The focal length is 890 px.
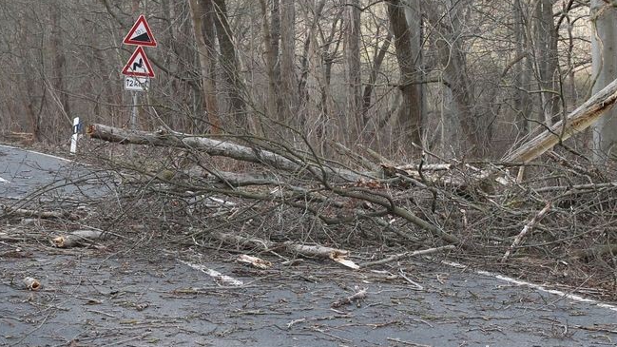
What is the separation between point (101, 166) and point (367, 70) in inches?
567

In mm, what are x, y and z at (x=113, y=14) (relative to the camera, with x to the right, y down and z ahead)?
(-5146, -4193, 23235)

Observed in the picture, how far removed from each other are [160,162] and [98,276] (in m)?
2.14

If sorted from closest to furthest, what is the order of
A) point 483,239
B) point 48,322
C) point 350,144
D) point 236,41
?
point 48,322, point 483,239, point 350,144, point 236,41

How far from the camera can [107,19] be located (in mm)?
27489

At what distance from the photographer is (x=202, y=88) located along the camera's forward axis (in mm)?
19059

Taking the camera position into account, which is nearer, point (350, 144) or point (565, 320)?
point (565, 320)

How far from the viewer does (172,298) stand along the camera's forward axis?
7511mm

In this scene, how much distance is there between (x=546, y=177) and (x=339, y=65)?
15.5 metres

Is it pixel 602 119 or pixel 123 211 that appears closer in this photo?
pixel 123 211

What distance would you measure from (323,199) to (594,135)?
5.65 m

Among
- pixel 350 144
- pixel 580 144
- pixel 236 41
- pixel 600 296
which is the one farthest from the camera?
pixel 236 41

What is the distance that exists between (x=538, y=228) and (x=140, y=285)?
4.40 metres

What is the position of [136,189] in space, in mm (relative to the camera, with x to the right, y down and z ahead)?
(-1938, 182, 9902)

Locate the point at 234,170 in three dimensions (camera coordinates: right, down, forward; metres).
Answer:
(-0.97, -0.04, 11.58)

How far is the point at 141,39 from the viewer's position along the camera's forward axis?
736 inches

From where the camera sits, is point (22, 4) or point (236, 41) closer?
point (236, 41)

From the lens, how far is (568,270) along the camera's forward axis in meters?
9.10

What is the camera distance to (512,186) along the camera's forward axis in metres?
10.4

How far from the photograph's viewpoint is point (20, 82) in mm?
32357

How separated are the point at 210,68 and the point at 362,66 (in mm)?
5758

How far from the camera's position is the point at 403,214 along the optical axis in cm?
979

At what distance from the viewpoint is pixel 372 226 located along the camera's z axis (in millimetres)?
9917
